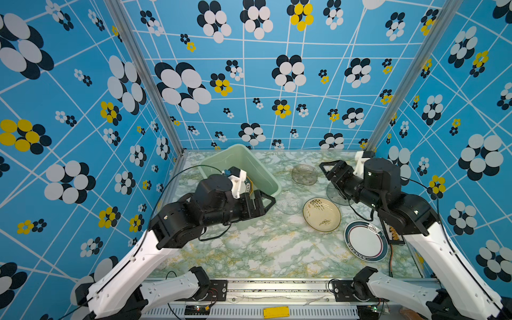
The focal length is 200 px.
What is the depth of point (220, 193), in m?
0.400
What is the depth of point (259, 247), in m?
0.863
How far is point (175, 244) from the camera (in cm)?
38.9
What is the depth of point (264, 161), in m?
1.177
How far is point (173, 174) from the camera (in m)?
1.177
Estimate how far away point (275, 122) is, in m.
1.125
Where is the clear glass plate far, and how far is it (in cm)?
(305, 174), 111.4 cm
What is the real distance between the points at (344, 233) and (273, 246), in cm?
32.6
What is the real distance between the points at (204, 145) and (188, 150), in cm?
11.0
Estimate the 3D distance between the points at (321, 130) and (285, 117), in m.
0.237
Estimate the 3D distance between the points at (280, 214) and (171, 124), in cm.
77.7
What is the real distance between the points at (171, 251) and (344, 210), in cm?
82.5
